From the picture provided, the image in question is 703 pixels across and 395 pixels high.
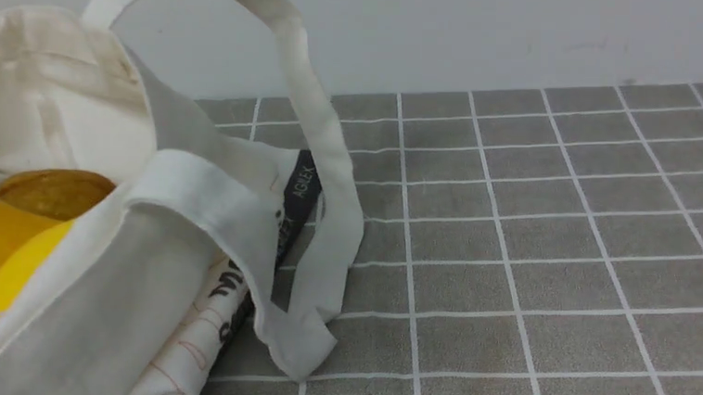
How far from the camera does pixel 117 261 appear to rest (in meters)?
0.29

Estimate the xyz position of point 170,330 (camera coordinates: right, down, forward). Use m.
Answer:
(-0.070, 0.051, 0.320)

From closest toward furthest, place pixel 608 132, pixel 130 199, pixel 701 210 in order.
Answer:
1. pixel 130 199
2. pixel 701 210
3. pixel 608 132

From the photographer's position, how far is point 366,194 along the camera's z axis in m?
0.45

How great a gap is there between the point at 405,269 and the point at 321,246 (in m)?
0.04

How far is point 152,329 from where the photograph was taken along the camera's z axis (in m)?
0.31

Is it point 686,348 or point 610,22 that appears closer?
point 686,348

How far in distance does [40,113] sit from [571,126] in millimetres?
295

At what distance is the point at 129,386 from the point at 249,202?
8.3 centimetres

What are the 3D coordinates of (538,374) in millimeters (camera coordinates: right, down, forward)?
(74, 70, 332)

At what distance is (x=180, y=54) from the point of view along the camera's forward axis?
22.25 inches

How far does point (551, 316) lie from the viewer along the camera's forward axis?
1.177 ft

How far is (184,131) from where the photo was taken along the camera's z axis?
1.105ft

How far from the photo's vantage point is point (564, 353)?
34.0 centimetres

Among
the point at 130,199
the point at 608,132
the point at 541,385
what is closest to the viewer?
the point at 130,199

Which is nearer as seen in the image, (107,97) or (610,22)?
(107,97)

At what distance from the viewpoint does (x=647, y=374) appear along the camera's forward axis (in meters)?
0.33

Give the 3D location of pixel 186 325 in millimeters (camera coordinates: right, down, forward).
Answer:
(-65, 51, 330)

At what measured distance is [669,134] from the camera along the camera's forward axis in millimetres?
467

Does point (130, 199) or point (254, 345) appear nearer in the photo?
point (130, 199)

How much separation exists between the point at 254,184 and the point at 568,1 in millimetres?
226

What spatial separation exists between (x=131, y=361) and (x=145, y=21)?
31.2 centimetres

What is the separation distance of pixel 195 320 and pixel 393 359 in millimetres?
83
